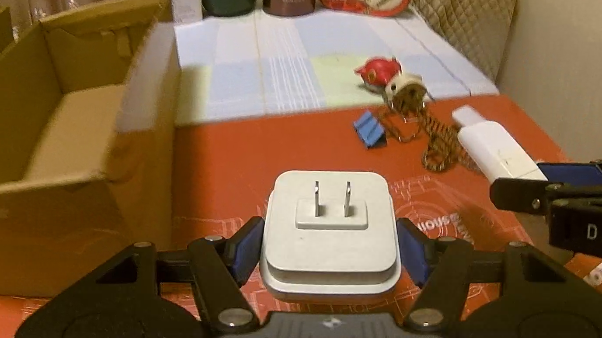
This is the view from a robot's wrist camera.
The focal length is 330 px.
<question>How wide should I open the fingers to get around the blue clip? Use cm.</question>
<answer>2.9 cm</answer>
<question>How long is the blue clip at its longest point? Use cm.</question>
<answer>4.1 cm</answer>
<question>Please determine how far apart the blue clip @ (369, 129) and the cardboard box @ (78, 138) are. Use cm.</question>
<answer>35.6 cm</answer>
